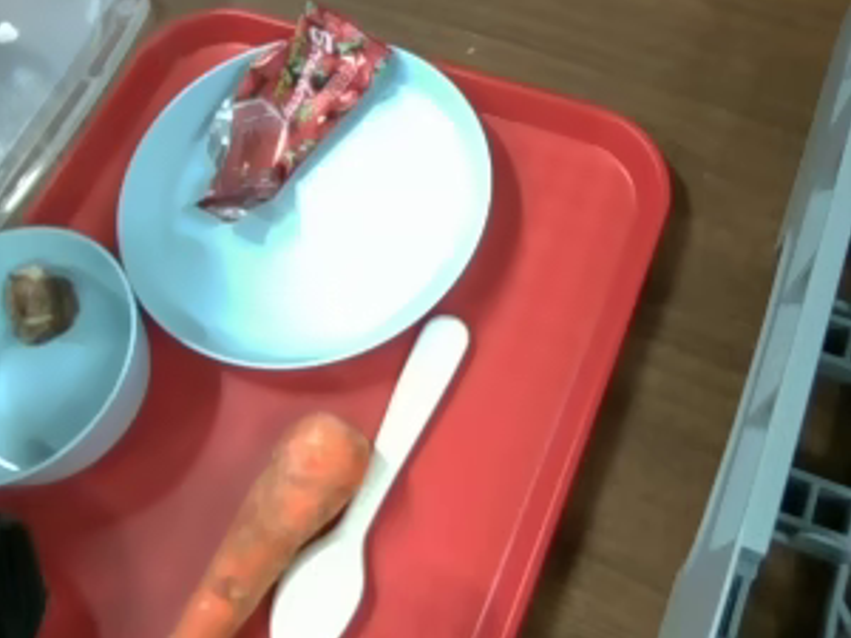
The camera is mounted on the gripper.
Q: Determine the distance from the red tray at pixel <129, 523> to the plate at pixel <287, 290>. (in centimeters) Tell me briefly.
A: Looks like 12.3 cm.
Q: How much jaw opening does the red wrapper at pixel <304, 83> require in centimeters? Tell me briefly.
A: 5.3 cm wide.
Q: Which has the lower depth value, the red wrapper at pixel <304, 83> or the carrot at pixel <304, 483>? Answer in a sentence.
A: I'd say the carrot.
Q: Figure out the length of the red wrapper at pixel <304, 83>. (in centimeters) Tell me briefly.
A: 11.5 cm or so.
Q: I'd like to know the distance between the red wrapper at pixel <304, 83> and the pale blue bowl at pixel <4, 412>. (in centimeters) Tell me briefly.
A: About 21.3 cm.
